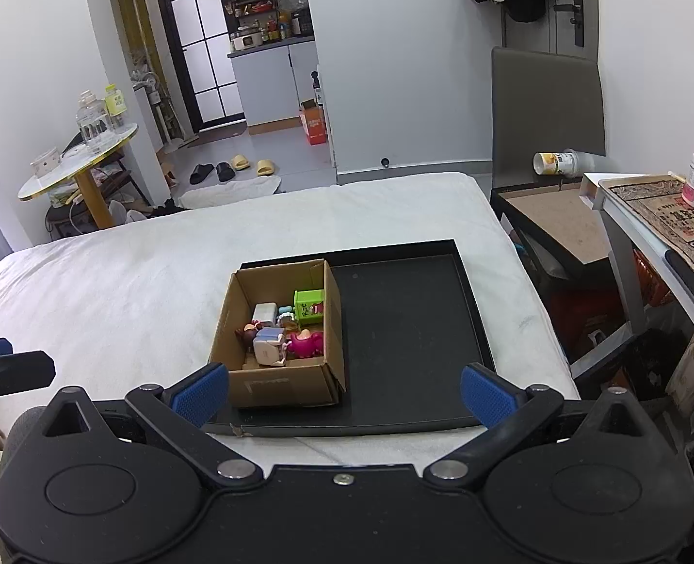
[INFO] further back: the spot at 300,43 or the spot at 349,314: the spot at 300,43
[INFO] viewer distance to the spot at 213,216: 917 millimetres
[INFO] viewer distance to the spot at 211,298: 663 millimetres
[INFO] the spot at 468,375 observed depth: 116 millimetres
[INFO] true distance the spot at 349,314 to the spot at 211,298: 278 millimetres
